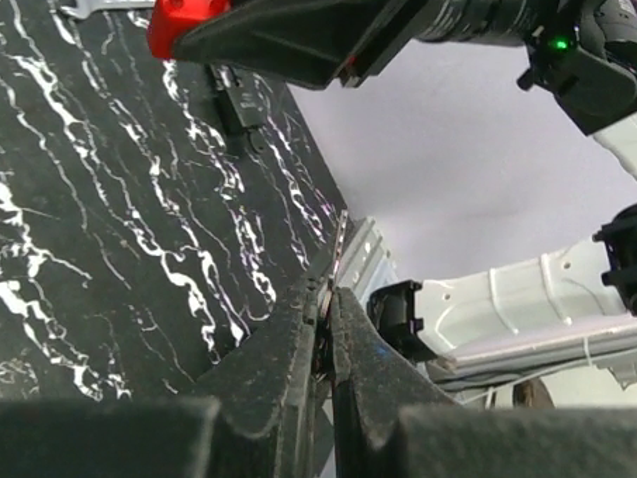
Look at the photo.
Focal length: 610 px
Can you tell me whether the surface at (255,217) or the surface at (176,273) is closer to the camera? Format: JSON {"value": "surface at (176,273)"}
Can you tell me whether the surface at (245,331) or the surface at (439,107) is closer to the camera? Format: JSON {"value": "surface at (245,331)"}
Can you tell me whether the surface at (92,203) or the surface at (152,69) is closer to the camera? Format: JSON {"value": "surface at (92,203)"}
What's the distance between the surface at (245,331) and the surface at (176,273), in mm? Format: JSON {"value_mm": 103}
